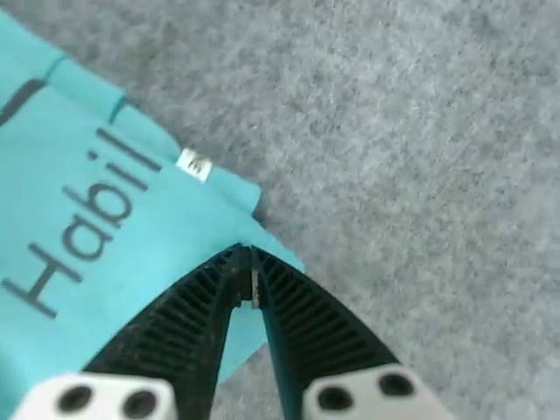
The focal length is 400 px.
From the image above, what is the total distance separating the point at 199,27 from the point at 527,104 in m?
0.125

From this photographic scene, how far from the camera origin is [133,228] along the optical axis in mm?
139

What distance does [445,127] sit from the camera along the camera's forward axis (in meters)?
0.149

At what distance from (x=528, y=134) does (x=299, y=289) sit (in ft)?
0.377

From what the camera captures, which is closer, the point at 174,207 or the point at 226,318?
the point at 226,318

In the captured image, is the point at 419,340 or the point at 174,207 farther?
the point at 419,340

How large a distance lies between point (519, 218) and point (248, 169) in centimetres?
11.4

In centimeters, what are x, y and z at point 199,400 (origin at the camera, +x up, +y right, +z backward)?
(-4.3, -1.6, -8.6)

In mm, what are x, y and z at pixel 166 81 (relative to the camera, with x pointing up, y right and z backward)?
(41, -37, -135)

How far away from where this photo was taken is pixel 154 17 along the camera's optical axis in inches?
5.12

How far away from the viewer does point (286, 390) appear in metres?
0.086

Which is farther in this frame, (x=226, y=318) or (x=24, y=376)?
(x=24, y=376)

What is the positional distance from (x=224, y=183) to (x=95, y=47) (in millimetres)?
60

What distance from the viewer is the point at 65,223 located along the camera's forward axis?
0.136 metres

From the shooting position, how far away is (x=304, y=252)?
153mm

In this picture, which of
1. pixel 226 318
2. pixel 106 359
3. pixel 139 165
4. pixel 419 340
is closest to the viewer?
pixel 106 359

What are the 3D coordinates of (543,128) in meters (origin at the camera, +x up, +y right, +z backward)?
(0.030, 0.106, -0.156)

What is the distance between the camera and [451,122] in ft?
0.490

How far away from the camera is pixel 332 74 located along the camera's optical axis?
0.456 feet

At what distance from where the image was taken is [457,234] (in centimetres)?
16.1

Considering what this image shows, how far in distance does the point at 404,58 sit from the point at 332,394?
11.4cm

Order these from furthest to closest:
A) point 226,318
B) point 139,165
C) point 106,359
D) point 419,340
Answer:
point 419,340 → point 139,165 → point 226,318 → point 106,359

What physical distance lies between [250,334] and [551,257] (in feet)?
0.438
